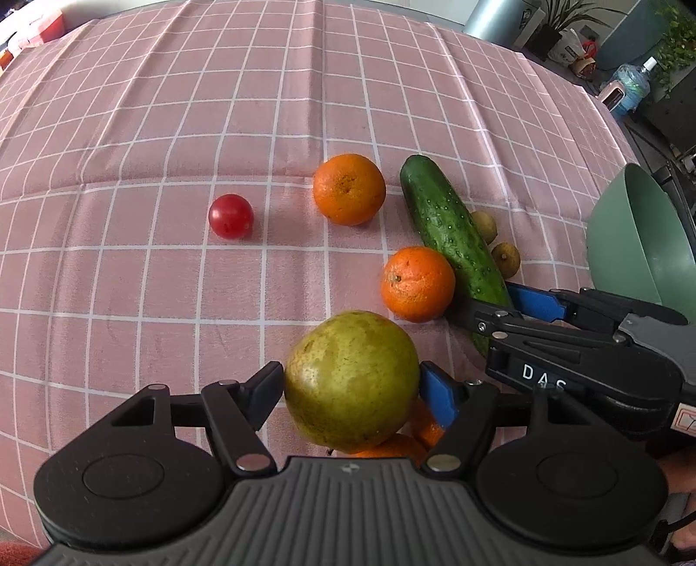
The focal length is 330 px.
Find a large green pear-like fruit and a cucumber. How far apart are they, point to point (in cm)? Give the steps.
Large green pear-like fruit: pixel (351, 374), depth ≈ 11.9 cm
Cucumber: pixel (446, 227), depth ≈ 19.1 cm
Difference across the image ≈ 9.1 cm
Depth difference = 19.1 - 11.9 = 7.2 cm
Straight-line distance = sqrt(difference across the image^2 + depth difference^2) = sqrt(9.1^2 + 7.2^2) = 11.6 cm
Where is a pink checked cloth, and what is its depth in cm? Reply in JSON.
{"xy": [155, 111], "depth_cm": 20.8}
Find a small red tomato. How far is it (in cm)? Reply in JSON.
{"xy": [230, 215], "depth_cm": 17.6}
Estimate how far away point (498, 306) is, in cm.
16.1
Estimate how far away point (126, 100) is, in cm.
20.6
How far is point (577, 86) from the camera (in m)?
0.415
